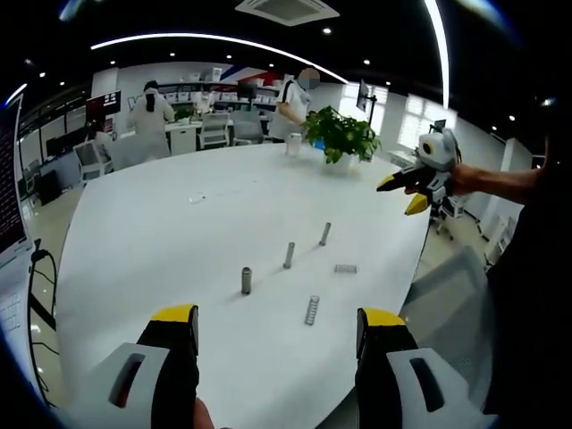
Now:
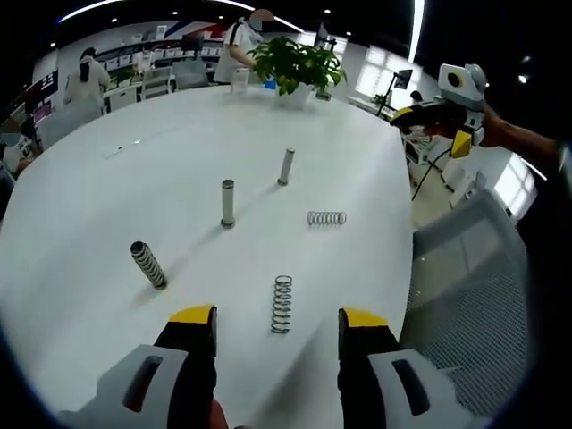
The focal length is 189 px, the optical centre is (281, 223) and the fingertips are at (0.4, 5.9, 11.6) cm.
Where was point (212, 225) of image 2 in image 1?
[277, 265]
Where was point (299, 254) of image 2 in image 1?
[326, 288]
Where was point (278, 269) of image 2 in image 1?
[313, 294]
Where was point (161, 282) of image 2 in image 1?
[247, 291]
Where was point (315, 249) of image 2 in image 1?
[336, 287]
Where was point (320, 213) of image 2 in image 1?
[343, 265]
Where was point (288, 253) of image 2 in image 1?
[319, 287]
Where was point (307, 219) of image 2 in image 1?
[334, 268]
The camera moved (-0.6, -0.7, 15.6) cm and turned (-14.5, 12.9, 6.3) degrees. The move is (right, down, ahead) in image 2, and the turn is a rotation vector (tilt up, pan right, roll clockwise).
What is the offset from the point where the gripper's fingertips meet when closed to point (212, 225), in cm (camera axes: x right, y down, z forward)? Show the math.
Match in image 1: (277, 265)
Lens distortion: too large to triangulate
Estimated depth ≈ 20.2 cm
Right of the camera ≈ -7.7 cm
Down from the camera ≈ 0.3 cm
From the fingertips = (right, down, depth) − fingertips = (-7.7, 0.3, 20.2) − (0.4, 5.9, 11.6) = (-8.1, -5.6, 8.6) cm
Between the fingers? no
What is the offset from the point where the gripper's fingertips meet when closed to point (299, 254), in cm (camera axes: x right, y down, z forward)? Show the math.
Match in image 1: (326, 288)
Lens distortion: too large to triangulate
Estimated depth ≈ 20.0 cm
Right of the camera = (x − centre x) × depth / focal length = (299 − 281) × 20.0 / 189 = 1.9 cm
Down from the camera = (y − centre y) × depth / focal length = (254 − 223) × 20.0 / 189 = 3.3 cm
From the fingertips = (right, down, depth) − fingertips = (1.9, 3.3, 20.0) − (0.4, 5.9, 11.6) = (1.5, -2.6, 8.4) cm
Between the fingers? no
